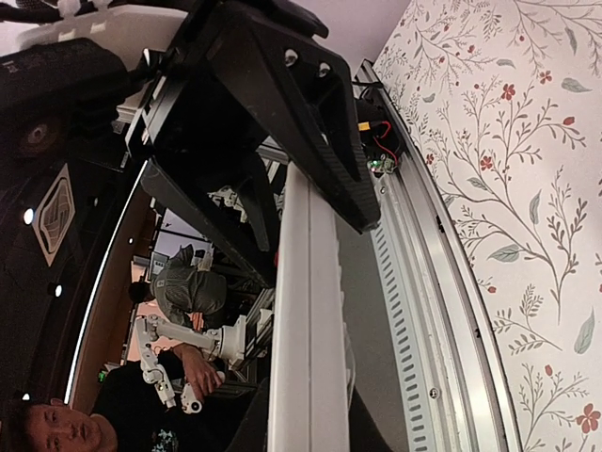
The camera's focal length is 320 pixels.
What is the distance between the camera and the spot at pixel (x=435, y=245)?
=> 32.1 centimeters
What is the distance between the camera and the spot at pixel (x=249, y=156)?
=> 16.5 centimeters
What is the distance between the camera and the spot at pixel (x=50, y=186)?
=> 284.3 centimeters
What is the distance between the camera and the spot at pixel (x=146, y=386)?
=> 82.3 centimeters
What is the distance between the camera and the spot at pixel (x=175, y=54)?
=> 11.0 centimeters
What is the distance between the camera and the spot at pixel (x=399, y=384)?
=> 31.2 centimeters
